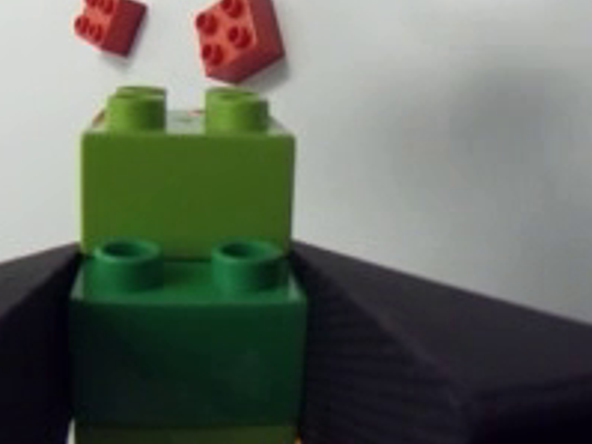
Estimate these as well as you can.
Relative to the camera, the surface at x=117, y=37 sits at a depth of 343 millimetres.
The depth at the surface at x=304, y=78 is 278 millimetres.
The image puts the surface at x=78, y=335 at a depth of 87 millimetres.
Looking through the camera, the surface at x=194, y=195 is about 95 millimetres away.
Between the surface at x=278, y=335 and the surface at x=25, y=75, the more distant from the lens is the surface at x=25, y=75.
